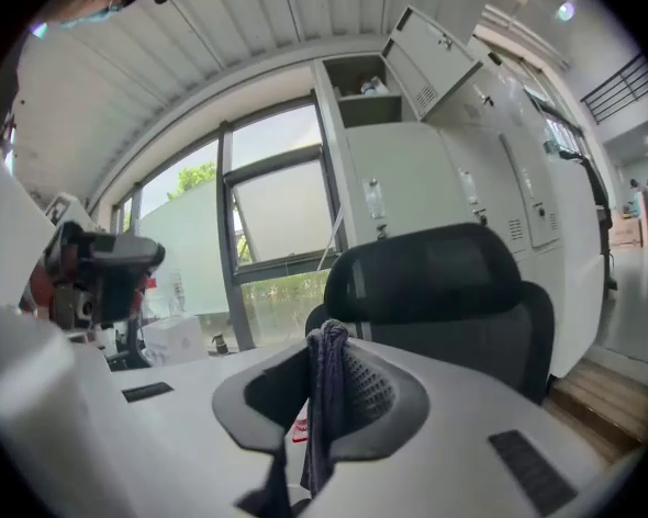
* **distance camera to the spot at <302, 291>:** 127.9cm.
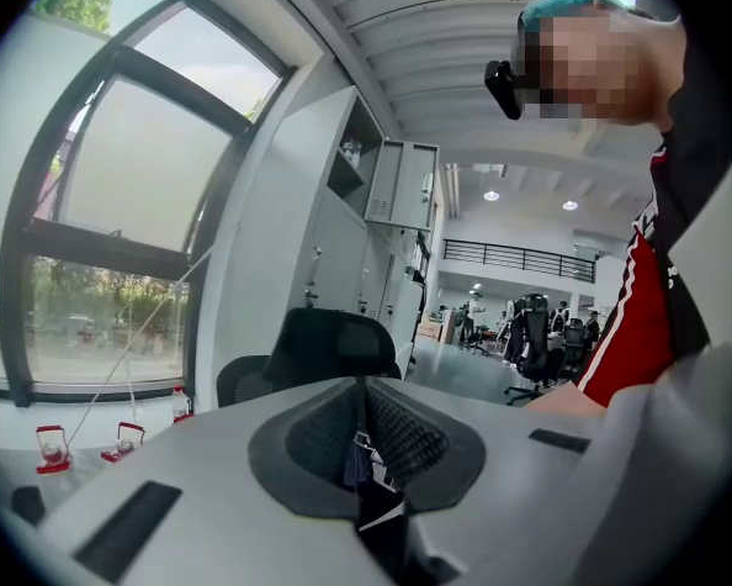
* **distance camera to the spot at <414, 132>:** 165.6cm.
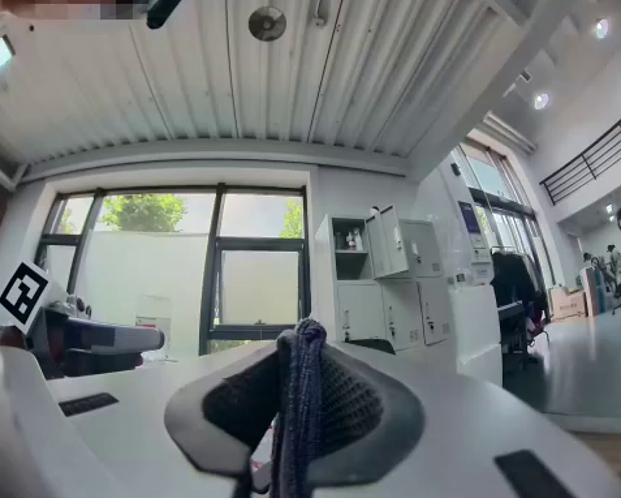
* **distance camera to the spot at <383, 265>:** 121.6cm.
